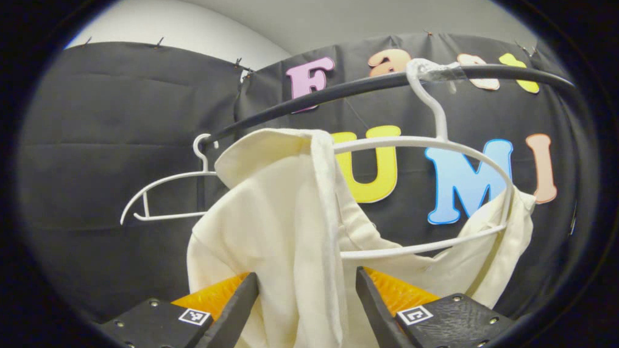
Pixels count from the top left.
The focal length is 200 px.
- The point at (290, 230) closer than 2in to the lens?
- No.
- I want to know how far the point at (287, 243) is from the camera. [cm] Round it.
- Roughly 12cm from the viewpoint.
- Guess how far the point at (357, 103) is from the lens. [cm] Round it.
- Depth: 83cm.
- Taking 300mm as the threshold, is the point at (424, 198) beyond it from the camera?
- Yes.
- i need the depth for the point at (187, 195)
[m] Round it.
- 0.85m.
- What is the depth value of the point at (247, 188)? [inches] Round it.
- Maybe 5in.
